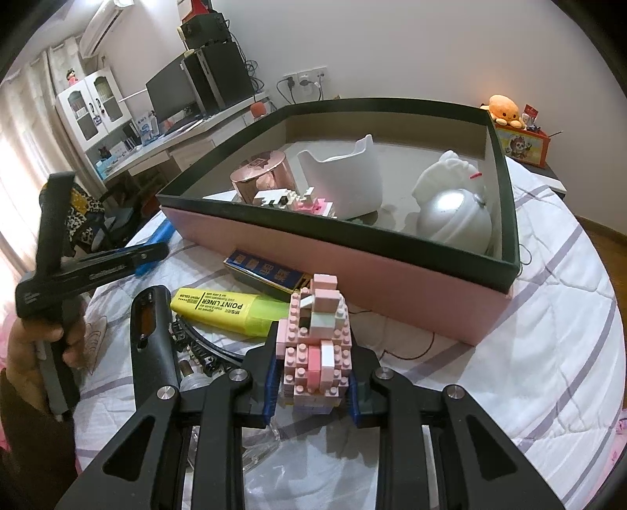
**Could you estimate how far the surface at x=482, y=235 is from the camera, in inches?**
Its depth is about 3.6 inches.

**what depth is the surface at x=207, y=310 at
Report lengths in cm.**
Around 14.4 centimeters.

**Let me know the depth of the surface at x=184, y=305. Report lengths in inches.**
6.1 inches or so.

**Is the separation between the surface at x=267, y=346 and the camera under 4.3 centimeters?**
No

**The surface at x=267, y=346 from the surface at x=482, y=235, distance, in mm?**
Looks like 109 millimeters.

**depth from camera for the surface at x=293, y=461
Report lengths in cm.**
It's roughly 8.5 centimeters from the lens.

